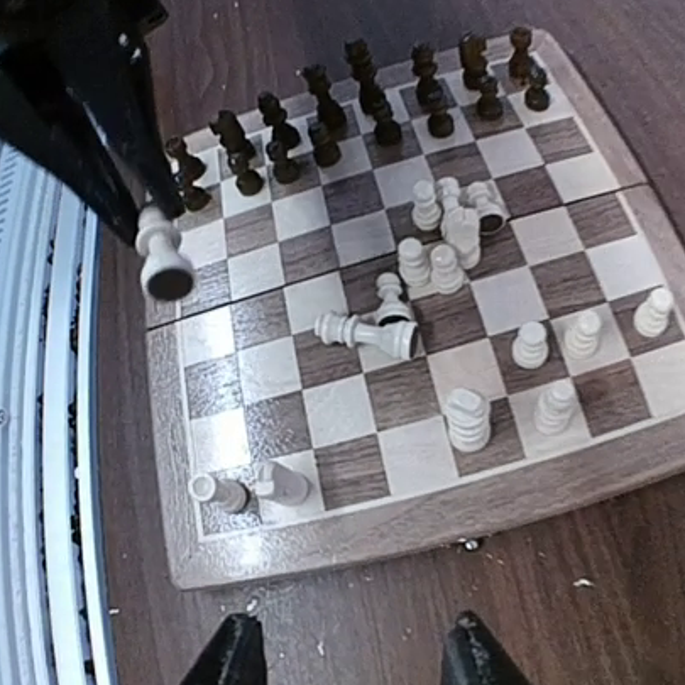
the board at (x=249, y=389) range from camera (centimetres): 28.2
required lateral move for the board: left
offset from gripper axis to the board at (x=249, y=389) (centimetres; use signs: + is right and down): -4.8, 5.3
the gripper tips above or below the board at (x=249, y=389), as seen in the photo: below
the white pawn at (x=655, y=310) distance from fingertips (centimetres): 19.9
